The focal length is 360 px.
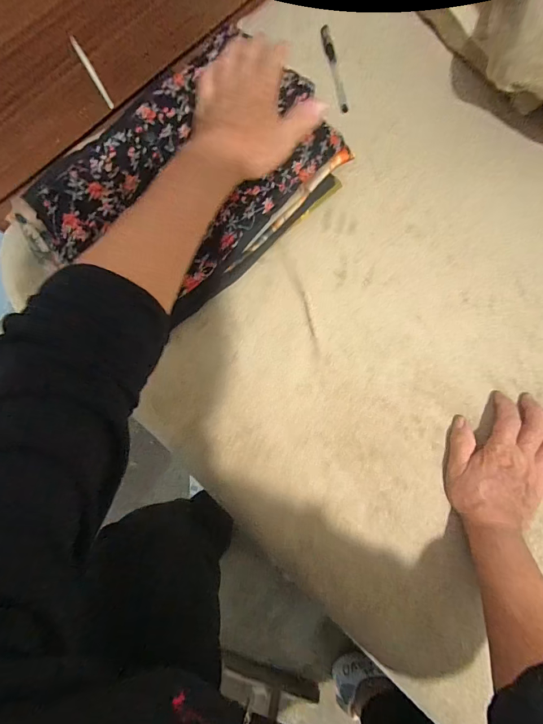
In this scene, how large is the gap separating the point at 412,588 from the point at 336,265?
15.76 inches

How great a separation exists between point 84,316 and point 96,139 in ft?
1.013

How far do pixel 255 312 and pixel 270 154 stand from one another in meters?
0.176

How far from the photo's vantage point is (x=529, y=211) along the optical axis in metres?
0.482

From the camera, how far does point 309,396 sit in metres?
0.443

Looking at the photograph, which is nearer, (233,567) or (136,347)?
(136,347)

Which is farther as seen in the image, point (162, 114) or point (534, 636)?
point (162, 114)

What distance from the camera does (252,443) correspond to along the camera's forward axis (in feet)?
1.401

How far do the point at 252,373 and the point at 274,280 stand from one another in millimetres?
123

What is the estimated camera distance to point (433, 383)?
0.451 m

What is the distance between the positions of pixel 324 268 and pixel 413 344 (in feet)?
0.493

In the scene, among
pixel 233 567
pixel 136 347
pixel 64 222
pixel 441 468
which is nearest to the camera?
pixel 136 347

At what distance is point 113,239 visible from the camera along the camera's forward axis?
290 millimetres

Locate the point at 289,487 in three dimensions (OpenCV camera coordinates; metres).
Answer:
(0.021, 0.148, 0.422)

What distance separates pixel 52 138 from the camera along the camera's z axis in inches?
17.61

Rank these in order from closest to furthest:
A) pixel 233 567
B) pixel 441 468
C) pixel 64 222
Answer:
pixel 64 222 < pixel 441 468 < pixel 233 567

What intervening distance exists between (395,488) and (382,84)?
550mm

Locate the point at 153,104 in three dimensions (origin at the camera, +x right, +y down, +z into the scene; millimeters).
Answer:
(-148, -323, 446)

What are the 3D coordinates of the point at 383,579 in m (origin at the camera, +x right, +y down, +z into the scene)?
(0.129, 0.251, 0.411)

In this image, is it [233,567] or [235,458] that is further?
[233,567]

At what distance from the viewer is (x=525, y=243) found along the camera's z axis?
47.6cm

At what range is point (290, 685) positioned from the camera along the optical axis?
0.704m

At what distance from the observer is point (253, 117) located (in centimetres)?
34.5
